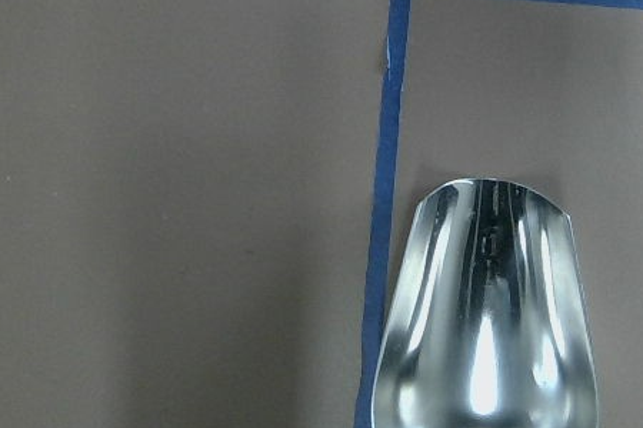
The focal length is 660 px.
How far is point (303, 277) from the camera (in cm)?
32.2
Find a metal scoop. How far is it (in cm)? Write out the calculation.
Location: (486, 378)
Edges: (386, 329), (586, 329)
Size in the image = 586 − 386 = 200 px
Physical size ≈ 9.4 cm
Depth = focal length × physical size / size in the image = 660 × 9.4 / 200 = 31.0 cm
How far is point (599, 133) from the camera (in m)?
0.327
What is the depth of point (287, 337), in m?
0.322
